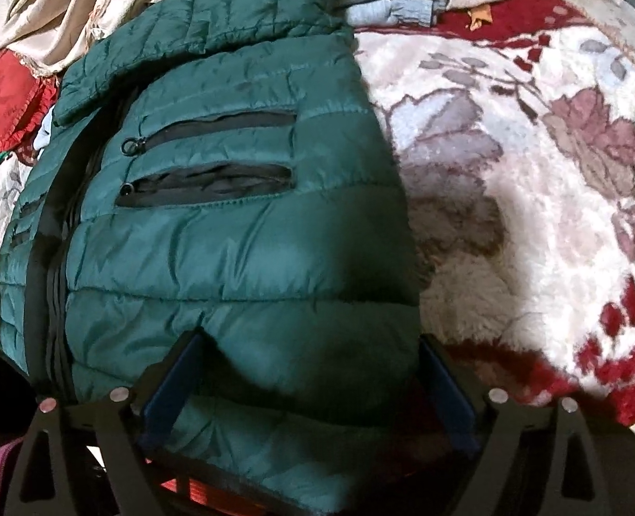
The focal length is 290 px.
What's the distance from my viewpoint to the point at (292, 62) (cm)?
15.6

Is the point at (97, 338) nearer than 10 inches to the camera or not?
Yes

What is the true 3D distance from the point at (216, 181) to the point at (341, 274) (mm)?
74

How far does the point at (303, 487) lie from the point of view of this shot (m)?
0.075

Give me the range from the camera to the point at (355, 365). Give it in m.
0.089

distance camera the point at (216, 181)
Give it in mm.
125

